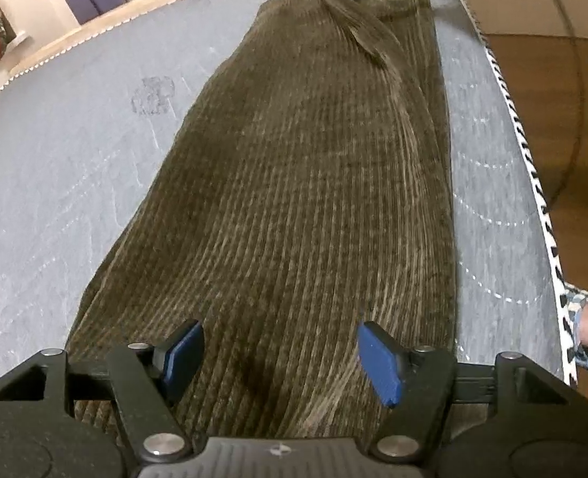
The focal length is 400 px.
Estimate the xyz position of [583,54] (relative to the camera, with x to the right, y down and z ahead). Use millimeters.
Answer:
(886, -553, 870)

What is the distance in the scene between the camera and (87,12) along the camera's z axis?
3.707 ft

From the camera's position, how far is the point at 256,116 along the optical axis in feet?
1.016

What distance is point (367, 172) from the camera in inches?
9.64

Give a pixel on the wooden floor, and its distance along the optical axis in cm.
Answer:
[557, 89], 81.5 cm

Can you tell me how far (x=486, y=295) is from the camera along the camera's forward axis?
0.187 m

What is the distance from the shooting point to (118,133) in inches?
17.39

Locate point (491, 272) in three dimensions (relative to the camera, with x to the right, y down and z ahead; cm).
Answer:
(10.5, 1.8, 19.3)

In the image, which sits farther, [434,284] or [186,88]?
[186,88]

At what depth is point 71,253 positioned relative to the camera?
12.64 inches

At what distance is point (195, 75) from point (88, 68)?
442 mm

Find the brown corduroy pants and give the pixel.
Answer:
(295, 196)

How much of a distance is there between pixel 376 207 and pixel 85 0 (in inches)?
56.80

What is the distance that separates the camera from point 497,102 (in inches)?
10.78

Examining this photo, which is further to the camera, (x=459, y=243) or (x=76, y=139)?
(x=76, y=139)

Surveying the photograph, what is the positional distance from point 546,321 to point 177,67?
1.780 feet

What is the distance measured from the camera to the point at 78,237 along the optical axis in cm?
33.2

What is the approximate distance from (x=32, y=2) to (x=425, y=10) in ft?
5.340
